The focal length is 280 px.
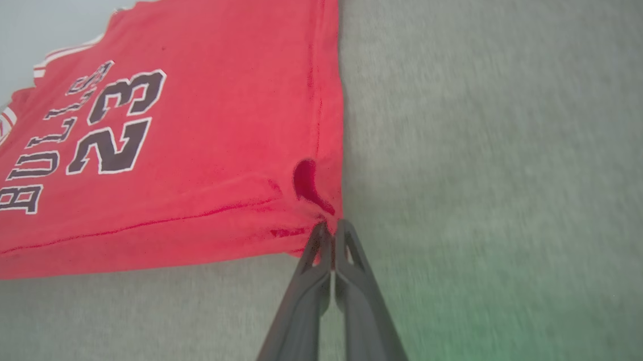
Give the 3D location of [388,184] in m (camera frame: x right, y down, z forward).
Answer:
(0.033, 0.002, 0.138)

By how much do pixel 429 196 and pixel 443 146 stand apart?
26 millimetres

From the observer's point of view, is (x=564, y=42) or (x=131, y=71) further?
(x=131, y=71)

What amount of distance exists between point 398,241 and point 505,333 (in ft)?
0.173

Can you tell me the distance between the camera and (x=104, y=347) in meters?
0.174

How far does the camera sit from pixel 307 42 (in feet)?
0.562

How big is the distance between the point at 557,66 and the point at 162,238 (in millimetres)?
225

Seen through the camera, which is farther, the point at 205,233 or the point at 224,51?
the point at 224,51

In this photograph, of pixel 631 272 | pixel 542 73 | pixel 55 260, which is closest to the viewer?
pixel 631 272

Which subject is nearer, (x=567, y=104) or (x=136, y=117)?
(x=567, y=104)

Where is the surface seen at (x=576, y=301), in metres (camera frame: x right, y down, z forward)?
(0.095, 0.045, 0.099)

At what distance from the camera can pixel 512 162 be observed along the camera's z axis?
121mm

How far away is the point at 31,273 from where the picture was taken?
7.88 inches

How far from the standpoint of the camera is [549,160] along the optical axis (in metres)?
0.116

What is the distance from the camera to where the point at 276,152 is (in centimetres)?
14.9

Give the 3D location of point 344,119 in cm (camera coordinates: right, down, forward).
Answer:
(1.3, -3.5, 16.0)

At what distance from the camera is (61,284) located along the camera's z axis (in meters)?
0.203

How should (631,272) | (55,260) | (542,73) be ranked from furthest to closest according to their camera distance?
(55,260) > (542,73) > (631,272)

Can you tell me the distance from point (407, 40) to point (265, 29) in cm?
9.5

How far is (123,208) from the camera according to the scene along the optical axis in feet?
0.574

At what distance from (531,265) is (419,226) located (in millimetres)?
45

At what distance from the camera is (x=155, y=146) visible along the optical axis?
18.7 cm

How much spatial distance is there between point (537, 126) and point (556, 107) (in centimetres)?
1.2
